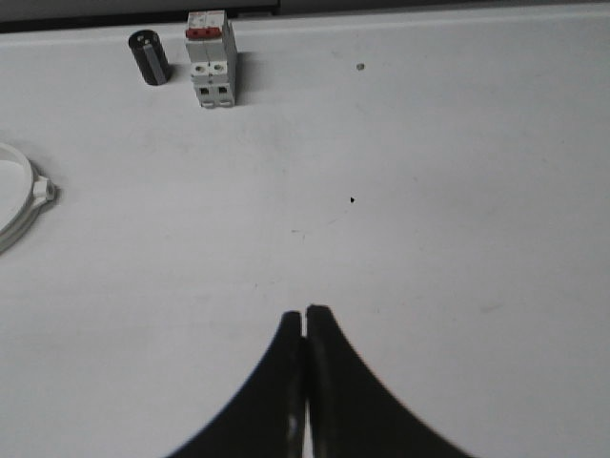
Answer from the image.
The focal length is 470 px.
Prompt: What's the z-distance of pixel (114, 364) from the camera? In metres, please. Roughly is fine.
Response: 0.34 metres

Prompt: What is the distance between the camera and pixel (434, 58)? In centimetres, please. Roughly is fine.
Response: 50 centimetres

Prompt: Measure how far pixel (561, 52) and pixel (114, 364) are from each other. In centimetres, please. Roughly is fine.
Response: 51 centimetres

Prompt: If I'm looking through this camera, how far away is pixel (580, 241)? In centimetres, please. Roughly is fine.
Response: 37 centimetres

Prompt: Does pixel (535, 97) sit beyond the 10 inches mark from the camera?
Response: yep

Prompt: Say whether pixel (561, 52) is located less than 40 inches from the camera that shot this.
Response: yep

